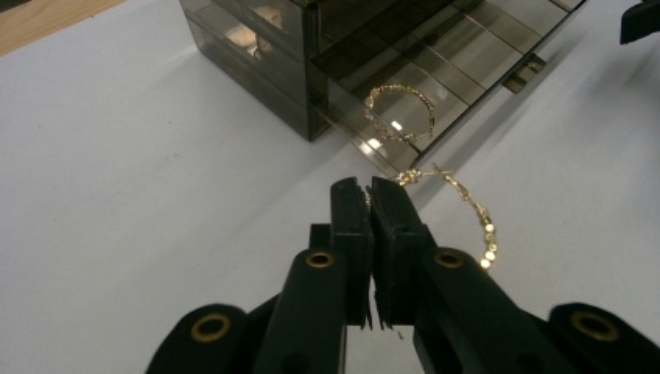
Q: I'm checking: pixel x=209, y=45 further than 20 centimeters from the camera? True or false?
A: true
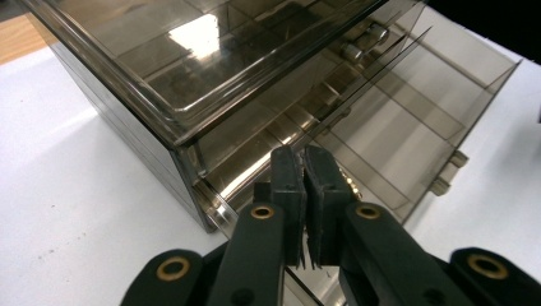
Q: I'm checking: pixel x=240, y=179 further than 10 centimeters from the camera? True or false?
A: true
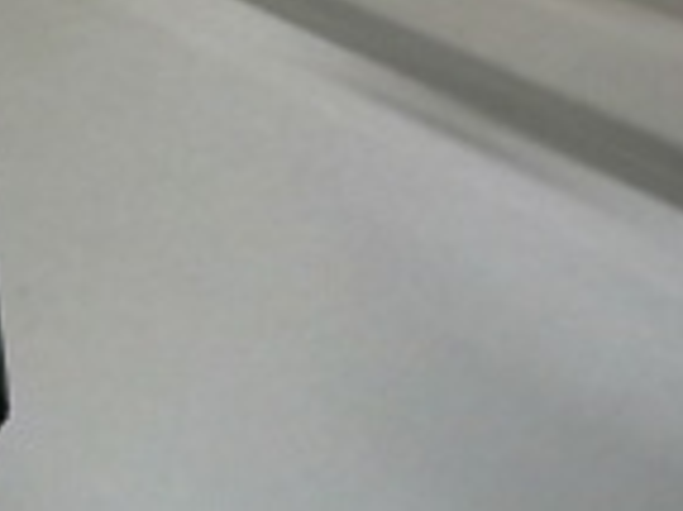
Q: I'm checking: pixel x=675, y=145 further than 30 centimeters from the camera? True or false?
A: false
